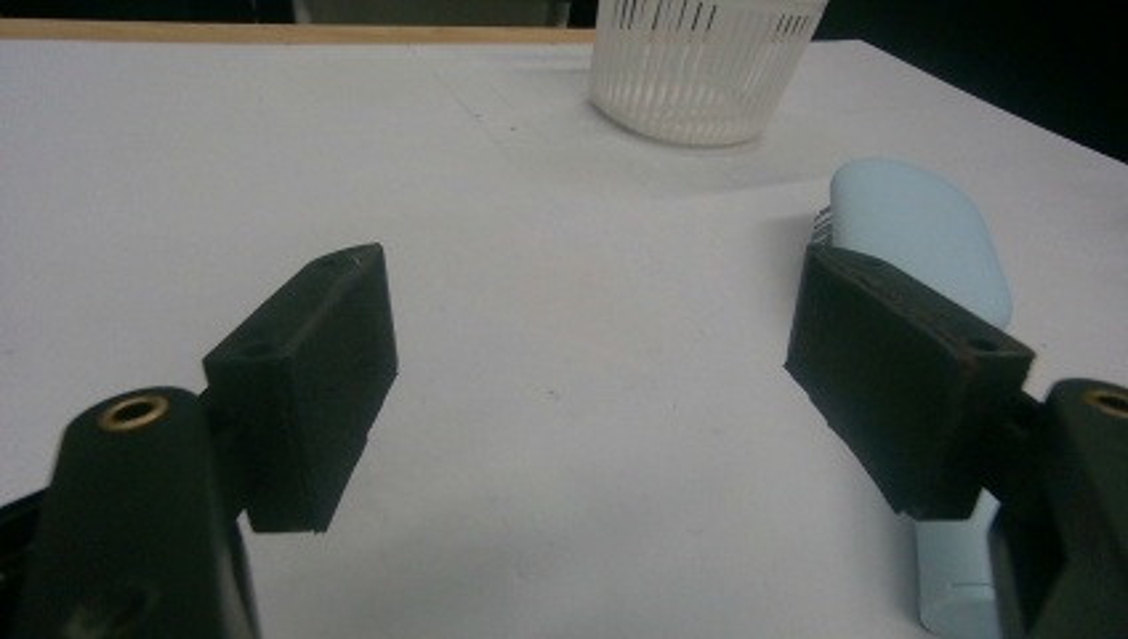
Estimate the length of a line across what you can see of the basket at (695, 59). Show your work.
Physical size ~ 12.3 cm
Opposite edges: (591, 73), (791, 73)
Size in the image = 791 - 591 = 200 px
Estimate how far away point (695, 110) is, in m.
0.34
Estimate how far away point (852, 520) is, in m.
0.18
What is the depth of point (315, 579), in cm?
13.8
